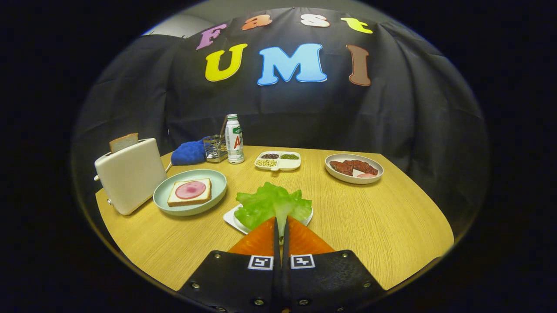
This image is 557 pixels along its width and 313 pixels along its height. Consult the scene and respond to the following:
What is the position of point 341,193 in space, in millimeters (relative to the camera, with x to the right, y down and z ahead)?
(147, 89, 329)

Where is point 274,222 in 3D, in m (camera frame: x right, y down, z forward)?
(-0.008, 0.069, 0.130)

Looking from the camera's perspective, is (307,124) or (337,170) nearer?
(337,170)

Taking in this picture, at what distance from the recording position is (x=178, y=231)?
0.19 metres

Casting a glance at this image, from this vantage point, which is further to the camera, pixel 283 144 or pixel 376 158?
pixel 283 144

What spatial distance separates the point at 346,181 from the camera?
1.208 ft

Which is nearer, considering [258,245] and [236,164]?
[258,245]

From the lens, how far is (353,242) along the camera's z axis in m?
0.18

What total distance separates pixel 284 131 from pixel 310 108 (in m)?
0.18

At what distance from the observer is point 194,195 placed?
269 millimetres

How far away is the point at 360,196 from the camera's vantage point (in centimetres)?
30.6

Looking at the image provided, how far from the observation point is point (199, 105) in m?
0.73

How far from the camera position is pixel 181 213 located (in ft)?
0.69

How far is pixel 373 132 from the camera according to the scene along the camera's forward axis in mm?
609

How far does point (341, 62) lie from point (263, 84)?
423mm

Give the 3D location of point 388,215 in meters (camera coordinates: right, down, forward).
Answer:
(0.230, 0.133, 0.225)

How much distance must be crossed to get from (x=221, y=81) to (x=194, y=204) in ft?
2.54

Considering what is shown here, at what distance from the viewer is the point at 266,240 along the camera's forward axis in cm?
9.5

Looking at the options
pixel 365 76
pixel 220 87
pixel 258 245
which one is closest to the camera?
pixel 258 245

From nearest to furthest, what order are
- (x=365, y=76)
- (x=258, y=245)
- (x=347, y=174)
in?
(x=258, y=245) → (x=347, y=174) → (x=365, y=76)

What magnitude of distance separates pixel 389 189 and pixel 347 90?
0.54 m

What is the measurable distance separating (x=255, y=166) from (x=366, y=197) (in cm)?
37.1

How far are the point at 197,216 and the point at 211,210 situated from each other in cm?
3.8
